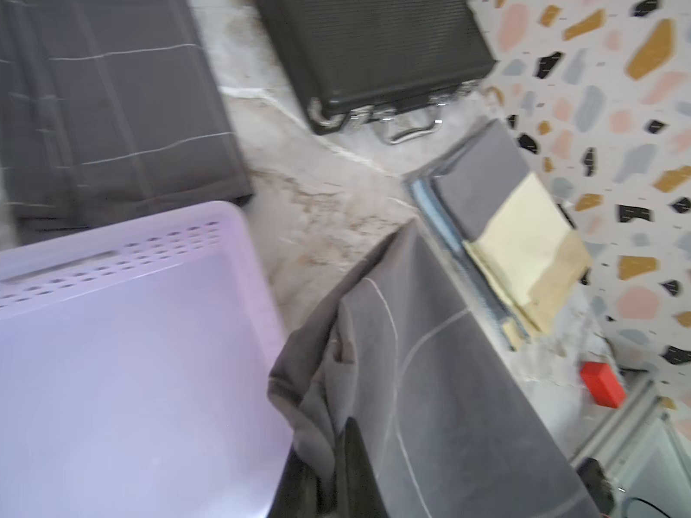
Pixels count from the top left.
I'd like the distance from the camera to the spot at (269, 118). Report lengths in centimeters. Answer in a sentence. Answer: The distance between the lens and the spot at (269, 118) is 34.5 centimeters.
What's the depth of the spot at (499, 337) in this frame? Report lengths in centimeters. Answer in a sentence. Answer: Measured from the camera, the spot at (499, 337) is 42.5 centimeters away.
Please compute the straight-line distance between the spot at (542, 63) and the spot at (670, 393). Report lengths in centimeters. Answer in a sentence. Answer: The distance separating the spot at (542, 63) and the spot at (670, 393) is roughly 56.7 centimeters.
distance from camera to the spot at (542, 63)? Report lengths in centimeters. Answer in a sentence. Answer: In camera coordinates, the spot at (542, 63) has a depth of 51.4 centimeters.
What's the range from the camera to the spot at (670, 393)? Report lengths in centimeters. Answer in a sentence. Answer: In this image, the depth of the spot at (670, 393) is roughly 52.5 centimeters.
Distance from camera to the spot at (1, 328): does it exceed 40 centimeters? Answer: No
